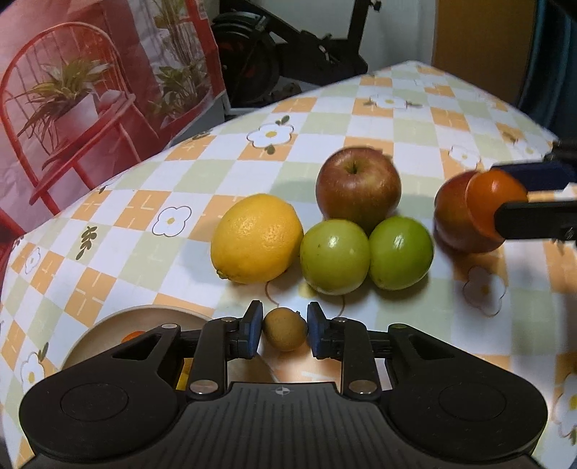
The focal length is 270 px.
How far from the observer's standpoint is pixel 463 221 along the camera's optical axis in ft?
0.481

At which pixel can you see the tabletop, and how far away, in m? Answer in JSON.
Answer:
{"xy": [397, 119], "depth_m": 0.287}

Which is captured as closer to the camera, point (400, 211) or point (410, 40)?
point (400, 211)

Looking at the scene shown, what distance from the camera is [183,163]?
293mm

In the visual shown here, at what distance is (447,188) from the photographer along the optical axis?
16.0cm

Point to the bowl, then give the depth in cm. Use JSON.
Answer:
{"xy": [108, 332], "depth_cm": 15.5}

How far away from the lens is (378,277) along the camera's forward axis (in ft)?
0.508

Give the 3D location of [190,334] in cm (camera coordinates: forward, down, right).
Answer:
(10.2, 3.7, -3.8)

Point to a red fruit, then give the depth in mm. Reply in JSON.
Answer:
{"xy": [454, 220], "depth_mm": 152}

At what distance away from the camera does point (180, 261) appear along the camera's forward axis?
20.9 cm

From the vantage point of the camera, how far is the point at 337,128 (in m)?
0.287

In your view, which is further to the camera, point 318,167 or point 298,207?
point 318,167

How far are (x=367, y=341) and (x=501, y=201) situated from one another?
8.4 centimetres

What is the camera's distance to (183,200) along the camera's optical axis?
9.94 inches

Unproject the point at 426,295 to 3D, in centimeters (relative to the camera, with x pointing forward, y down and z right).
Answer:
(16.4, 3.5, 9.8)

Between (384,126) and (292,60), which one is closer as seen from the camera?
(384,126)

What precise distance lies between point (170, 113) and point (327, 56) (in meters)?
0.642

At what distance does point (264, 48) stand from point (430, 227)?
45.03 inches

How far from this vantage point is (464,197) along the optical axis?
146mm

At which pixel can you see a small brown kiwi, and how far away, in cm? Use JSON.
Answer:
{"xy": [285, 334], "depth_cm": 13.6}

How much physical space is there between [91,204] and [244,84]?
1102mm
